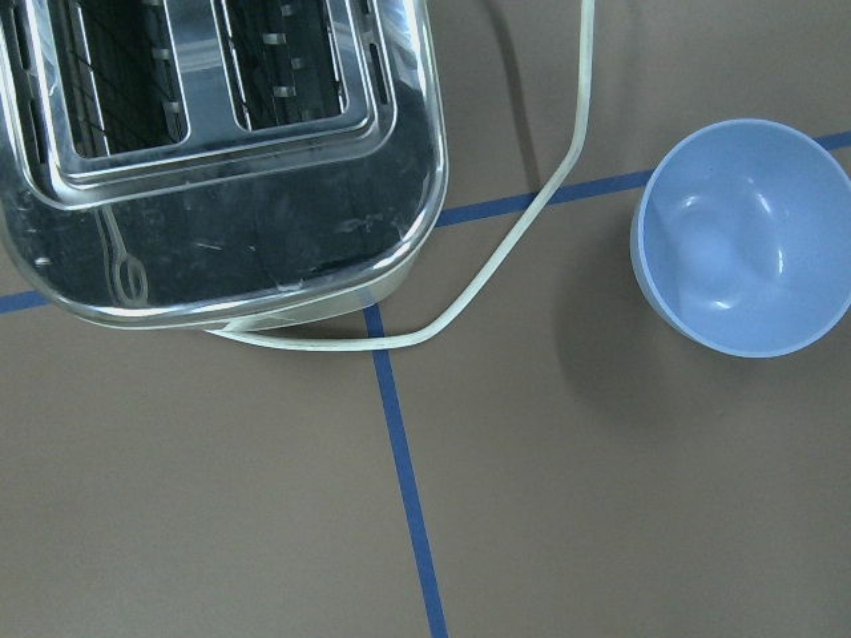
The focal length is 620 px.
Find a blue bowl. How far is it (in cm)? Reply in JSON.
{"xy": [742, 218], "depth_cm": 39.9}
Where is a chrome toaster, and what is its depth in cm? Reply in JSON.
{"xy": [222, 165], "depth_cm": 20.3}
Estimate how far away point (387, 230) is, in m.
0.208
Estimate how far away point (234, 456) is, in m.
0.375
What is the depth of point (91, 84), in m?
0.230
